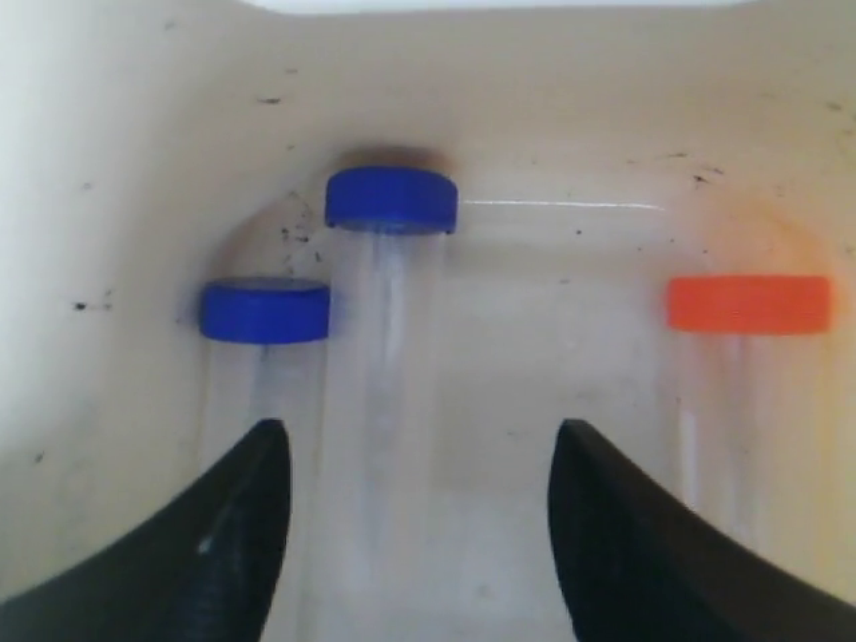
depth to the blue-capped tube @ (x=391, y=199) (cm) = 15.6
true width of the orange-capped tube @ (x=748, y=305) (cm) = 1.5
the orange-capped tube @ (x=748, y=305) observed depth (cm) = 16.0
